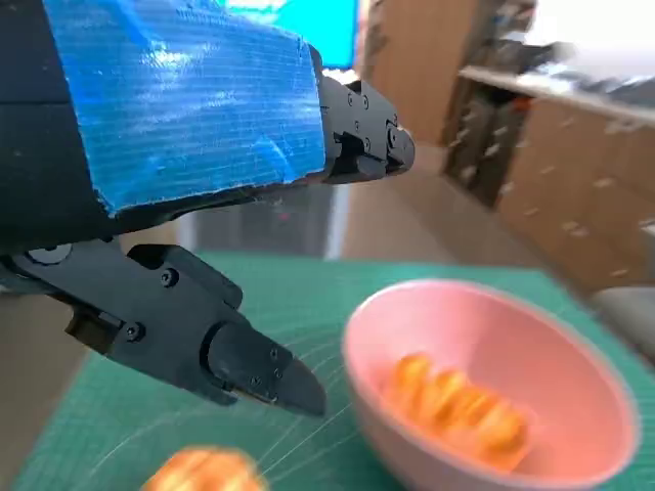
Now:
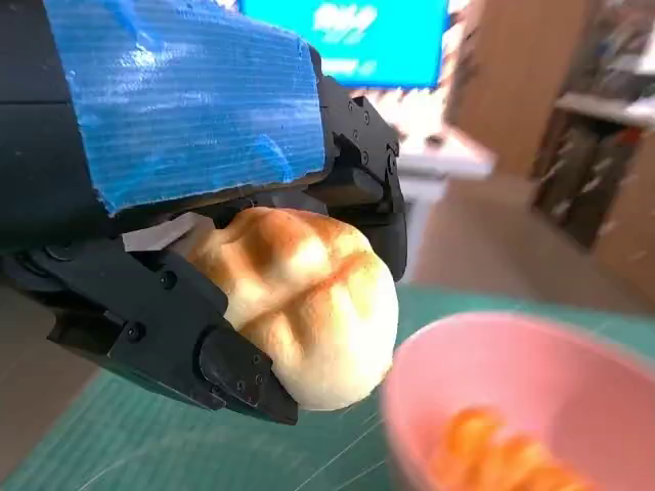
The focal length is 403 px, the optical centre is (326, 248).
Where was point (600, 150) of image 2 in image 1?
[498, 117]
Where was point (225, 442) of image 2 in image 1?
[211, 413]
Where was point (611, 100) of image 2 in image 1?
[505, 71]
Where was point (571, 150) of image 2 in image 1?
[474, 118]
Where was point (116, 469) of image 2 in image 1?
[119, 450]
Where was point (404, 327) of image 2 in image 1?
[347, 297]
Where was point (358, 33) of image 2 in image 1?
[276, 8]
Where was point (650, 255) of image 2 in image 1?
[541, 210]
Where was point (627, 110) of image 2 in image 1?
[518, 81]
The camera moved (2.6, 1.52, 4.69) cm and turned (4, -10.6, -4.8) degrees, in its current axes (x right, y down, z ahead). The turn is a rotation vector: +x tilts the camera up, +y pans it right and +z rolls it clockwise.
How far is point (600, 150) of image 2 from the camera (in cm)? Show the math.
In image 1: (498, 117)
Lens distortion: small
Corrected for the turn = (498, 117) rotated by (-4, 10.6, 4.8) degrees = (601, 155)
Shift in y = 155 - 150 = 5 px, too small to triangulate
Depth ≈ 227.8 cm
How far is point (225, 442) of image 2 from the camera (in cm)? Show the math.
In image 1: (211, 413)
Lens distortion: small
Corrected for the turn = (211, 413) rotated by (-4, 10.6, 4.8) degrees = (272, 433)
Shift in x = 272 - 225 = 47 px
Pixels from centre = 272 - 326 = -54 px
Depth = (focal length * move right - pixels from centre * move ahead) / shift = (403 * 2.6 - (-54) * 4.69) / 47 = (1047.8 - (-253.26)) / 47 = 1301.06 / 47 = 27.7 cm
